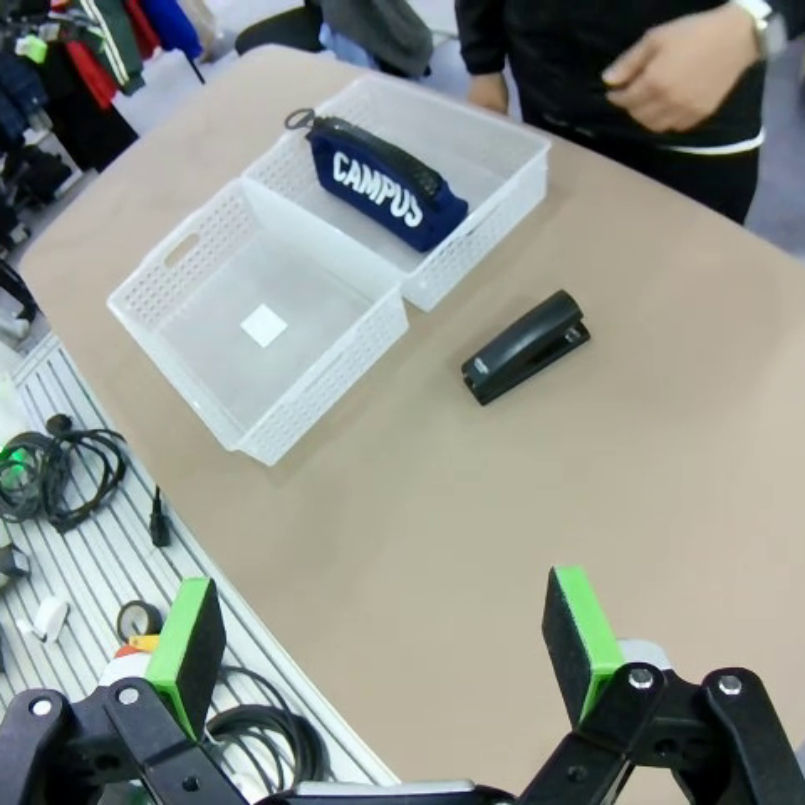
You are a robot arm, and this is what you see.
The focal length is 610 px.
the black stapler estimated length (centimeters): 11.5
the black stapler distance from viewpoint (centimeters): 49.3
